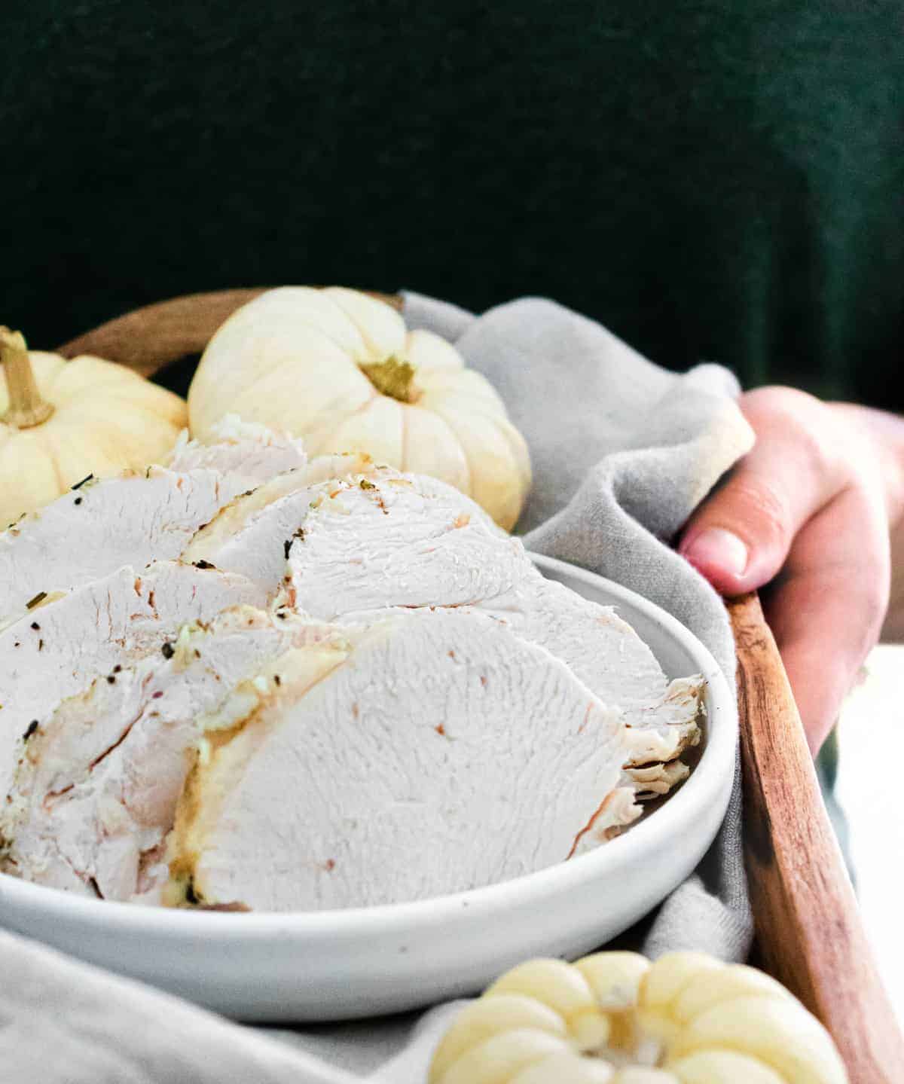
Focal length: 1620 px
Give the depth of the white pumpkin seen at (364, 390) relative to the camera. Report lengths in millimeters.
About 505 millimeters
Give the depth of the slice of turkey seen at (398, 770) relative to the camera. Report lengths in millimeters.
About 338 millimeters
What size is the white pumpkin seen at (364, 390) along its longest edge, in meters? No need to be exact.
About 0.11 meters
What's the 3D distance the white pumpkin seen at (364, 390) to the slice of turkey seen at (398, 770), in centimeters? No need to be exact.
About 19 centimeters
